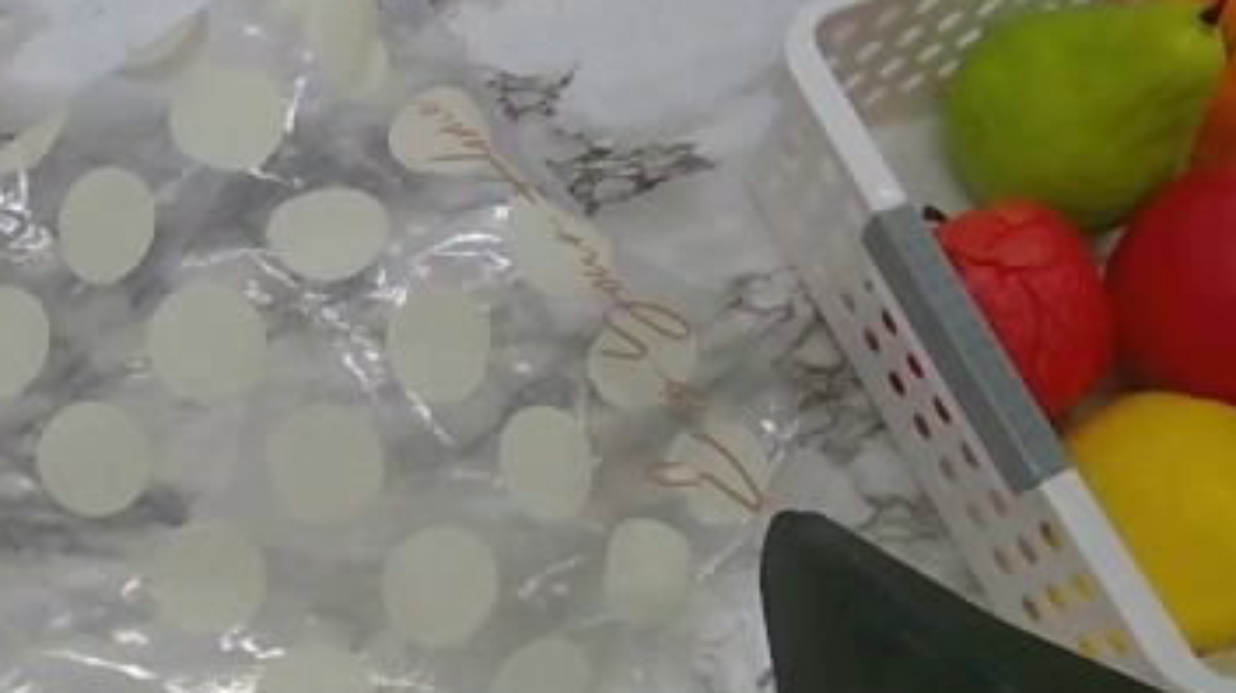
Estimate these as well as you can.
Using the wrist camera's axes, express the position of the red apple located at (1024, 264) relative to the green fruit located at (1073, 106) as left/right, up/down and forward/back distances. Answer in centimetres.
left by 2.4 cm; down by 4.8 cm; back by 2.1 cm

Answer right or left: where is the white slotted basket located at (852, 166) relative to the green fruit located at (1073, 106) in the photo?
left

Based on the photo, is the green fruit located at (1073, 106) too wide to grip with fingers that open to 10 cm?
no

